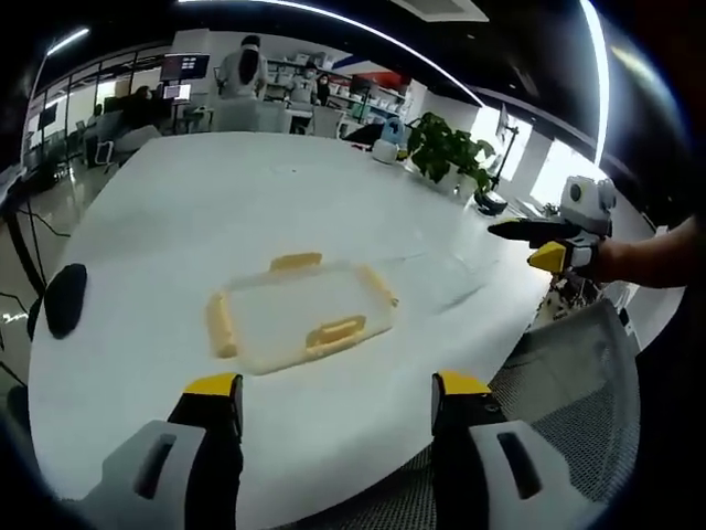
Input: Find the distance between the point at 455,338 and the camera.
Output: 10.3 inches
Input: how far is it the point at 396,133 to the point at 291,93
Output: 172.5 inches
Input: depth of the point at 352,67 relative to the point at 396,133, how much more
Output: 127.7 inches
